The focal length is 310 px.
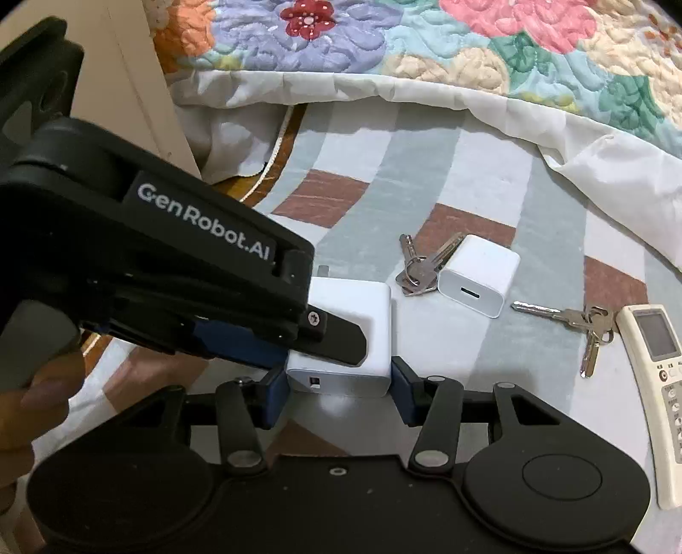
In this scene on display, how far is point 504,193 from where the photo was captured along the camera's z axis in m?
0.24

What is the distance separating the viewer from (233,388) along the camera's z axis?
0.09 m

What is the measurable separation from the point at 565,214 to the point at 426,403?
234 mm

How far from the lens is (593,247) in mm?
199

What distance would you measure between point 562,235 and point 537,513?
0.25 m

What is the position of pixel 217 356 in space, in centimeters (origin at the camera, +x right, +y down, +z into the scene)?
(-5.9, 3.0, 14.7)

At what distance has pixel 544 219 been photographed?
0.725 feet

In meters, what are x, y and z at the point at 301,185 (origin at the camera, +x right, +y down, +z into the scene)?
(-0.035, -0.108, 0.297)

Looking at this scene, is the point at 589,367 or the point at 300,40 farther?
the point at 300,40

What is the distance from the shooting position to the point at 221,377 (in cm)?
17.7

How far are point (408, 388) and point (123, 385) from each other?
190mm

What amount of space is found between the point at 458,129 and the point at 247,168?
0.779 ft

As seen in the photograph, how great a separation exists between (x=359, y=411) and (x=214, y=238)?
121 mm

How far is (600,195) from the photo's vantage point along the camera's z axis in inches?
7.50

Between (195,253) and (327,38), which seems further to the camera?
(327,38)

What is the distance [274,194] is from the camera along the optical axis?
299 mm

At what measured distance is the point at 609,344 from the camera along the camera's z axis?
149mm

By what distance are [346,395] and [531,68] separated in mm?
283

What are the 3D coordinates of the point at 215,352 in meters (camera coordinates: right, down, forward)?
(-0.059, 0.028, 0.144)

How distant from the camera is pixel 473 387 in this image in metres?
0.15

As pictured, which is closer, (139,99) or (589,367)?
(589,367)

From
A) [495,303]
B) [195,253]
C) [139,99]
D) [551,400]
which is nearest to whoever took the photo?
[195,253]

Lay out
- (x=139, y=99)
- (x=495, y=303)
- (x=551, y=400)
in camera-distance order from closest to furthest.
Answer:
(x=551, y=400) < (x=495, y=303) < (x=139, y=99)
